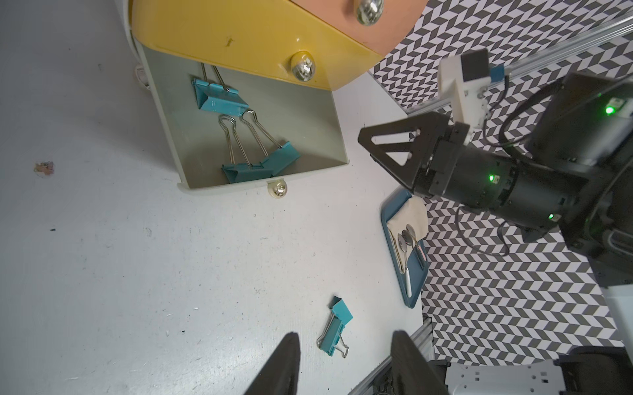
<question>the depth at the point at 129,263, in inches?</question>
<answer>8.0</answer>
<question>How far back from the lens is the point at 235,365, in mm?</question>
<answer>268</answer>
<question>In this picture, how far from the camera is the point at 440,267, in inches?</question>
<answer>32.0</answer>
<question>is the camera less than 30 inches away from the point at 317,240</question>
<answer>Yes.</answer>
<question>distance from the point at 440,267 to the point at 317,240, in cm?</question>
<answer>60.1</answer>
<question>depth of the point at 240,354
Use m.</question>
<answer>0.274</answer>
